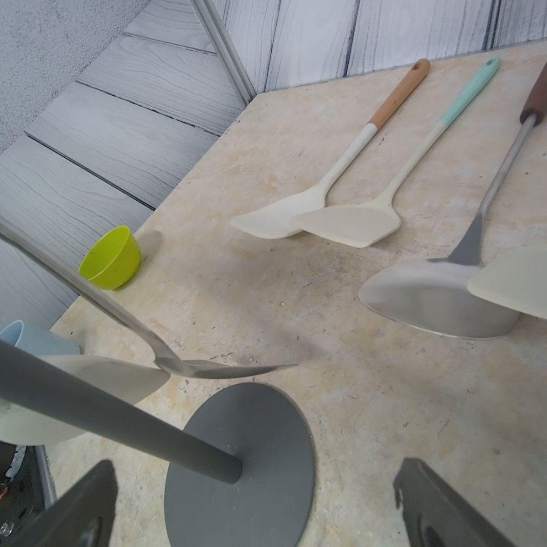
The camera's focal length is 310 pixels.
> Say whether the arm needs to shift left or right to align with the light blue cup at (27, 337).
Left.
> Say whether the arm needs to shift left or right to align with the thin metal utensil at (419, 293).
Right.
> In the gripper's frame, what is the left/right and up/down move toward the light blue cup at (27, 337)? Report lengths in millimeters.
311 millimeters to the left, 143 millimeters down.
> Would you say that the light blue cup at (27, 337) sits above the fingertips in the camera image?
Yes.
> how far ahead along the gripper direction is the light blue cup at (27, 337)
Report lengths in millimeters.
272 millimeters.
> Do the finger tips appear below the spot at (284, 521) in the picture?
No.
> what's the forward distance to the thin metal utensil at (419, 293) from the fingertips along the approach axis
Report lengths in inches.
5.5 inches.
